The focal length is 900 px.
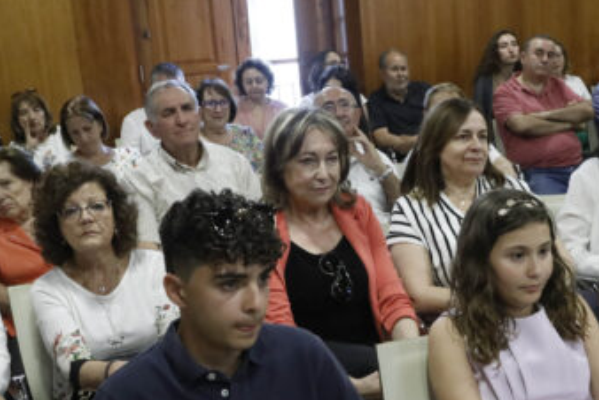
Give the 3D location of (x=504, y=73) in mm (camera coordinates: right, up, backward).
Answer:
(1397, 859, -6117)

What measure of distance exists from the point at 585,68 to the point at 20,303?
20.4 ft

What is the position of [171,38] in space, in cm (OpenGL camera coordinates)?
(-91, 116, -680)

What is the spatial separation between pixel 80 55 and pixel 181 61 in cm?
75

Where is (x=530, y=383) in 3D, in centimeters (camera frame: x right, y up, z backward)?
(48, -38, -180)

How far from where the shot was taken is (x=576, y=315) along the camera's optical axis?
1.88 metres

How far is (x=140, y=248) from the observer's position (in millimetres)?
2599

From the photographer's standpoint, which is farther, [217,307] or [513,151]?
[513,151]

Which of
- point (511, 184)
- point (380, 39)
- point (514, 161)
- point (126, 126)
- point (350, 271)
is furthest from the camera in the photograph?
point (380, 39)

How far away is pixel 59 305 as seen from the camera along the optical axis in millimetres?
2386

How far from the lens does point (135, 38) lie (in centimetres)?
671

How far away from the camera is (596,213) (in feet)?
9.81

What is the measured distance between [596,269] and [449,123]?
68 centimetres

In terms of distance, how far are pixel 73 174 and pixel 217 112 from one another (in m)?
2.06

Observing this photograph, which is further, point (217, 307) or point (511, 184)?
point (511, 184)

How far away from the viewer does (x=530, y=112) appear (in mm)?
4802

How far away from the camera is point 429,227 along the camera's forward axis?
277 centimetres

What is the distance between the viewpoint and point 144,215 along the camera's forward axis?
3398 mm

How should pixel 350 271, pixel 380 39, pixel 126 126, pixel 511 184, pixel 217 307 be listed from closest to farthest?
1. pixel 217 307
2. pixel 350 271
3. pixel 511 184
4. pixel 126 126
5. pixel 380 39

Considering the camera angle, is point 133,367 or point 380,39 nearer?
point 133,367

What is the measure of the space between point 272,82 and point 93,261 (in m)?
3.14

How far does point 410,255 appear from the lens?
107 inches

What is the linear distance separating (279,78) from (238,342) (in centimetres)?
578
